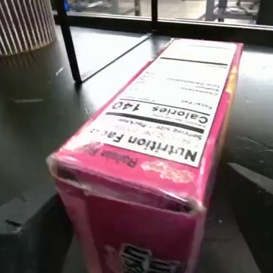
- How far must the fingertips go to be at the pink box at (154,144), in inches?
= 1.6
